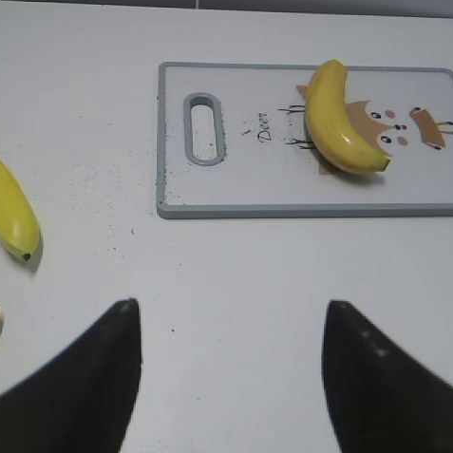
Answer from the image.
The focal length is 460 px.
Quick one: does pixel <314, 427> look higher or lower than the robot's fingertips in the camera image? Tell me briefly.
In the camera image, pixel <314, 427> appears lower than the robot's fingertips.
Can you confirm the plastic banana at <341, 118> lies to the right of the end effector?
yes
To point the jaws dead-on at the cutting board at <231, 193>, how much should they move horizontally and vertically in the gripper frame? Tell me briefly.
Move the gripper 3 mm right and 62 mm down.
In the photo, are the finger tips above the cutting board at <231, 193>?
No.
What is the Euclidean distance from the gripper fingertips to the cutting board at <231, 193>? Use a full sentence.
Measured from the fingertips, the cutting board at <231, 193> is 312 mm away.
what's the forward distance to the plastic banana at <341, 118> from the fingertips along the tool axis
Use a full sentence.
The remaining forward travel before the fingers are even with the plastic banana at <341, 118> is 345 mm.
